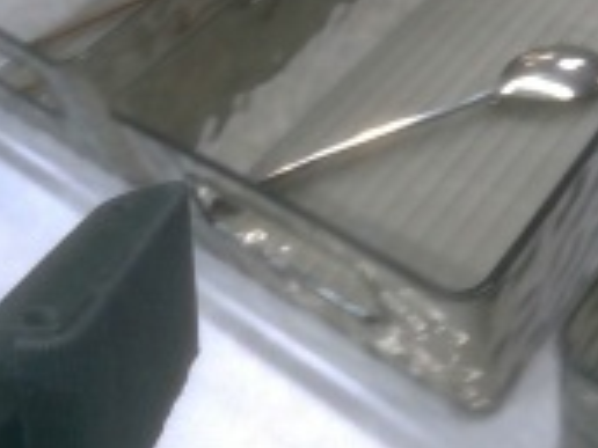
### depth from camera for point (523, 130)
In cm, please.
31.3 cm

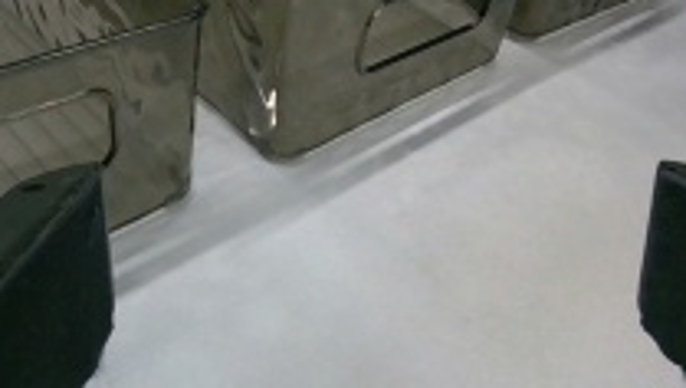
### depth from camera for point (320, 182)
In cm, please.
27.6 cm

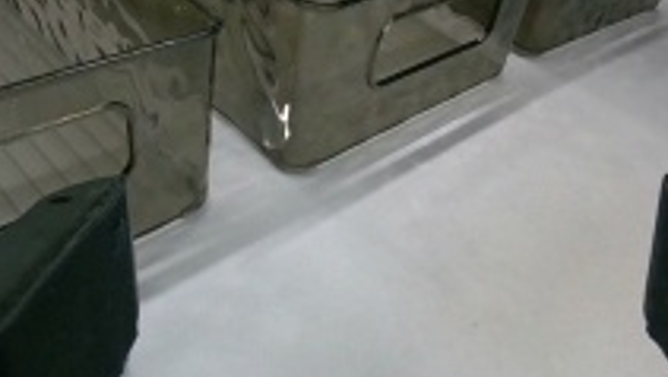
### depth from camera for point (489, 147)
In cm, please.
31.3 cm

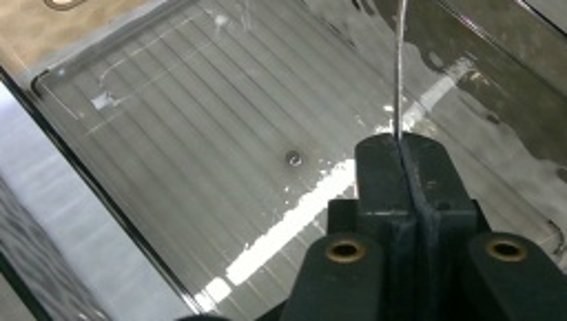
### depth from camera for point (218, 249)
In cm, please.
23.6 cm

